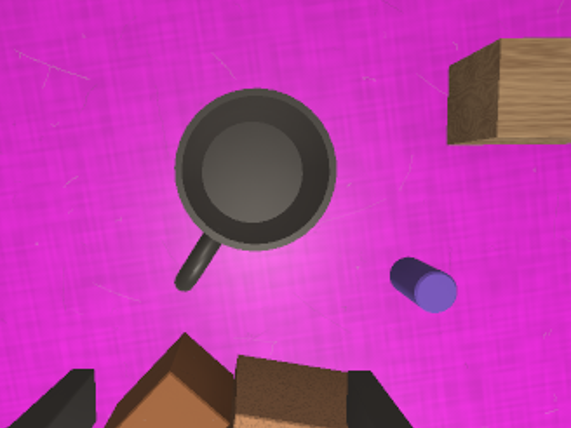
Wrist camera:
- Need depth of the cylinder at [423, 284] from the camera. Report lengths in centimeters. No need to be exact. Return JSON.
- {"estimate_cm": 23}
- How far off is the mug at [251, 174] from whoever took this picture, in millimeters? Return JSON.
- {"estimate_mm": 256}
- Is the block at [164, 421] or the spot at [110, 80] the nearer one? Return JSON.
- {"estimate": "block at [164, 421]"}
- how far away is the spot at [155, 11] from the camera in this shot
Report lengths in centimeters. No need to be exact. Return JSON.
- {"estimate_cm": 25}
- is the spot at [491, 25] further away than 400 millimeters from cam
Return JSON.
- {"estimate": false}
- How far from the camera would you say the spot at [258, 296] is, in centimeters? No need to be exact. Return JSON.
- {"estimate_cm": 27}
